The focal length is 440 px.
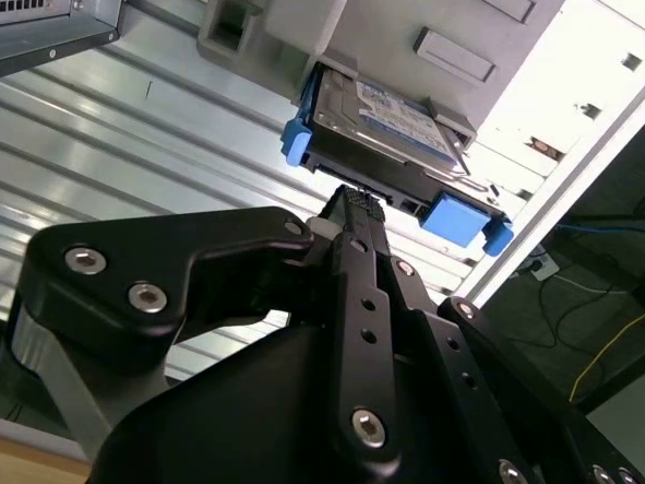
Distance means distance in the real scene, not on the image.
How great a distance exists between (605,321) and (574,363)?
0.693ft

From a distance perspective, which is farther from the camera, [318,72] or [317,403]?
[318,72]

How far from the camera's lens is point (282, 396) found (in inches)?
2.83

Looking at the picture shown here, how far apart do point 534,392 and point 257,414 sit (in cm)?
6.5

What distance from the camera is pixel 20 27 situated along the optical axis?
228mm

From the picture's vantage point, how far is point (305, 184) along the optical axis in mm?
374

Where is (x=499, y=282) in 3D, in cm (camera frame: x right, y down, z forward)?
(17.1, 3.9, 41.7)

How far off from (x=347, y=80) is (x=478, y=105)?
4.40 inches

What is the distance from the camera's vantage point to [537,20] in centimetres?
28.8

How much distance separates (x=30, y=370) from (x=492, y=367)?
0.097 meters

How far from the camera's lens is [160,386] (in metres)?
0.071

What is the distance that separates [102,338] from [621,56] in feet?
1.241

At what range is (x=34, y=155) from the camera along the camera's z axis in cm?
37.2

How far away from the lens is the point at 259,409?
6.8 cm

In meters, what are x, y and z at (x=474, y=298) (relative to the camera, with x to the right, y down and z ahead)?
(0.152, 0.057, 0.432)

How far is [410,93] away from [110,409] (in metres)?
0.303

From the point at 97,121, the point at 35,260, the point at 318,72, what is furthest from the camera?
the point at 97,121

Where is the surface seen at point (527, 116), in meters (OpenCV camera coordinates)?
(0.160, -0.098, 0.334)

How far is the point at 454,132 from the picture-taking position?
0.301 meters

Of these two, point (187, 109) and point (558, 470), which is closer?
point (558, 470)

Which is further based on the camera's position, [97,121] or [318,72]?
[97,121]

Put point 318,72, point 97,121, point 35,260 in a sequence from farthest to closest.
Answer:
1. point 97,121
2. point 318,72
3. point 35,260

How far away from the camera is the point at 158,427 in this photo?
5.8 cm
